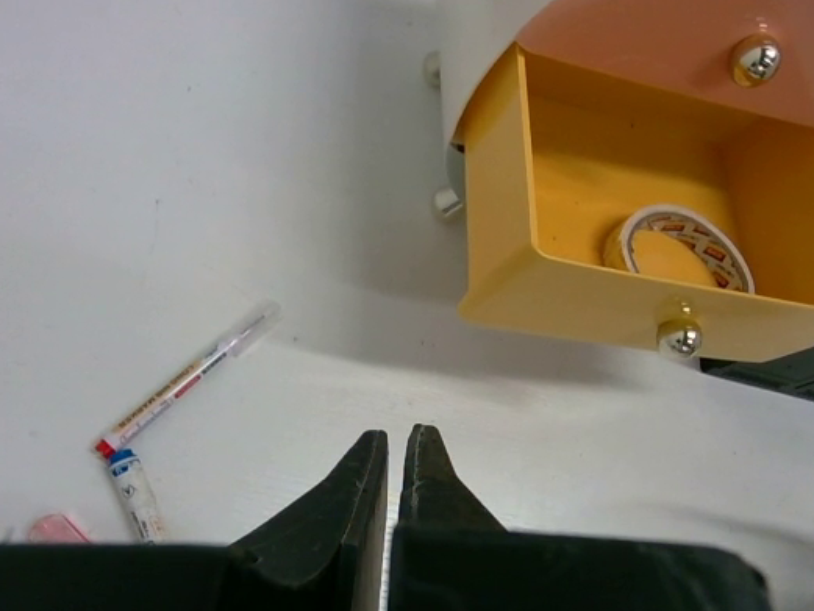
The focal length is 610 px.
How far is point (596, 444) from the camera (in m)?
0.44
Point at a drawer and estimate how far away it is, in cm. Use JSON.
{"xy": [574, 147], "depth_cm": 38.2}
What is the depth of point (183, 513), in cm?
33.7
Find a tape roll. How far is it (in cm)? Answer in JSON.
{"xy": [678, 222], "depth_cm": 37.8}
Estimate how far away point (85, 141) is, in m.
0.38
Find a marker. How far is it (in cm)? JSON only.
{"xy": [266, 316], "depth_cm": 38.7}
